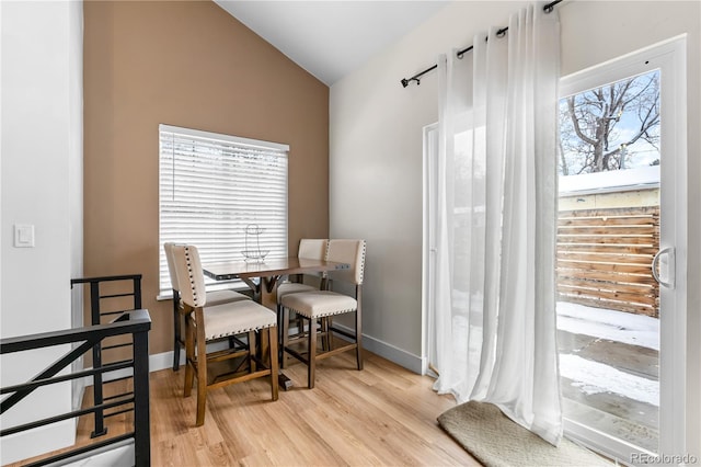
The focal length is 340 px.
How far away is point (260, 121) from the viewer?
10.7 ft

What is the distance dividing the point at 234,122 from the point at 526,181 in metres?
2.46

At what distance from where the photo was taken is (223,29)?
3.06 m

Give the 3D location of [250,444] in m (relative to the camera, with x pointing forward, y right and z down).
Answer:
(1.80, -0.52, 1.10)

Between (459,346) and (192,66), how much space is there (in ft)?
9.98

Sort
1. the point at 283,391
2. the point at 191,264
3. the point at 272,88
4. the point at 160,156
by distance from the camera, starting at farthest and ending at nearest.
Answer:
the point at 272,88
the point at 160,156
the point at 283,391
the point at 191,264

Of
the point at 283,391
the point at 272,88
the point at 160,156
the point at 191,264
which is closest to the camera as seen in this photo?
the point at 191,264

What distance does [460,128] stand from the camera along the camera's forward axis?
2258mm

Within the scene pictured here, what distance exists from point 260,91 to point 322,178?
102 centimetres

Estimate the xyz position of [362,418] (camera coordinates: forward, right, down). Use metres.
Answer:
(2.04, 0.07, 1.09)

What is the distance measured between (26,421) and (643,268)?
3.06m

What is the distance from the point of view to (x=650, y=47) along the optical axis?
149 centimetres

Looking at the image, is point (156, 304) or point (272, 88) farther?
point (272, 88)

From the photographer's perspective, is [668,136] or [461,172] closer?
[668,136]

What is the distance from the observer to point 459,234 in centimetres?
226

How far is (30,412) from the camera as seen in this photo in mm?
1715

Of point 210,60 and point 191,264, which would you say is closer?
point 191,264

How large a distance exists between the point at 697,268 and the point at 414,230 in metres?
1.59

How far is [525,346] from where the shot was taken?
185 cm

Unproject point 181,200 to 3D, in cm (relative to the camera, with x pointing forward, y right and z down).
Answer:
(290, -143, -28)

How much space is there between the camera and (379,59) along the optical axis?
3.03 meters

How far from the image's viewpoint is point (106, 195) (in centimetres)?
256

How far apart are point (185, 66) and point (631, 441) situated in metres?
3.80
